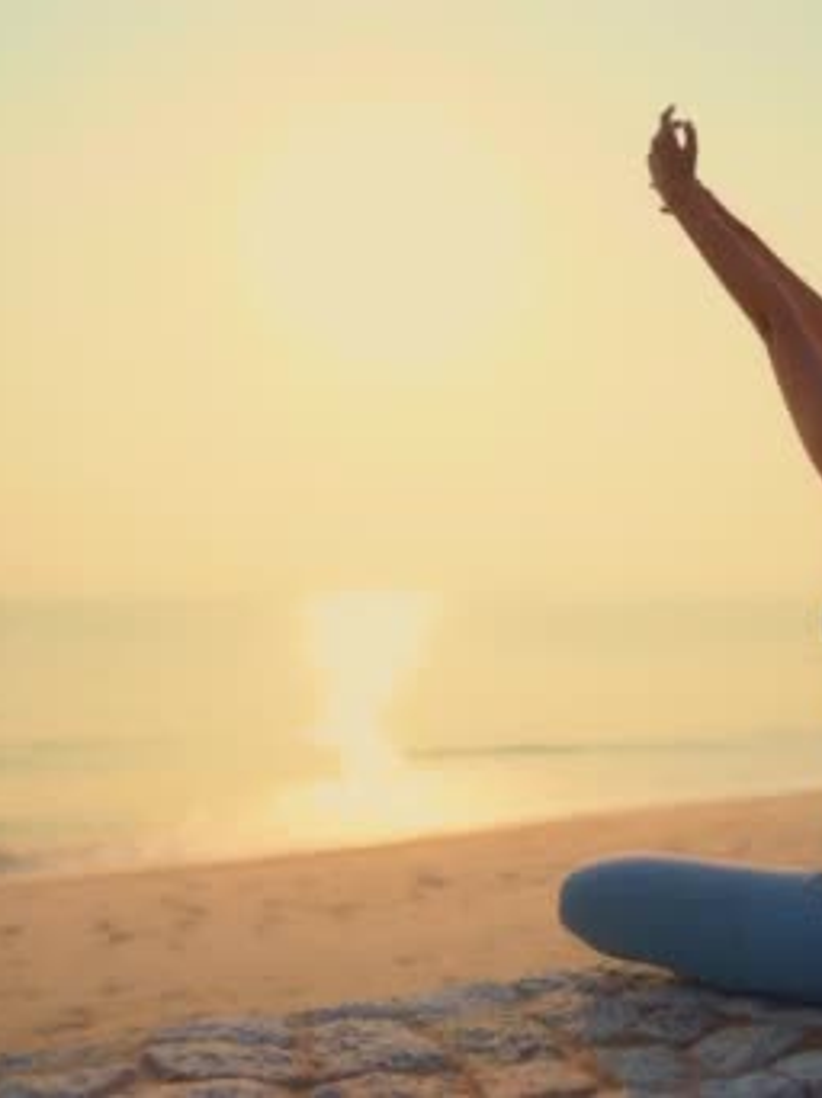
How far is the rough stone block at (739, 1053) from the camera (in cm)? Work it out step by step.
Opposite edges: (694, 1059), (802, 1032)
Real size: about 24.0 cm
Size in the image = sqrt((802 - 694)^2 + (1059 - 1032)^2) = 111 px
Focal length: about 1610 px
Depth = focal length * real size / size in the image = 1610 * 24.0 / 111 = 348.1 cm
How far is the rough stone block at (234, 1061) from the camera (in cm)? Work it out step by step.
Opposite edges: (145, 1059), (300, 1061)
Real size: about 34.3 cm
Size in the image = sqrt((300 - 145)^2 + (1061 - 1059)^2) = 155 px
Depth = focal length * real size / size in the image = 1610 * 34.3 / 155 = 356.3 cm
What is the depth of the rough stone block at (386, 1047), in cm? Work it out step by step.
Opposite edges: (308, 1052), (438, 1044)
Real size: about 29.4 cm
Size in the image = sqrt((438 - 308)^2 + (1052 - 1044)^2) = 130 px
Depth = focal length * real size / size in the image = 1610 * 29.4 / 130 = 364.1 cm
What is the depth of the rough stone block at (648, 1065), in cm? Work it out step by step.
Opposite edges: (599, 1068), (689, 1068)
Real size: about 19.0 cm
Size in the image = 689 - 599 = 90 px
Depth = focal length * real size / size in the image = 1610 * 19.0 / 90 = 339.9 cm
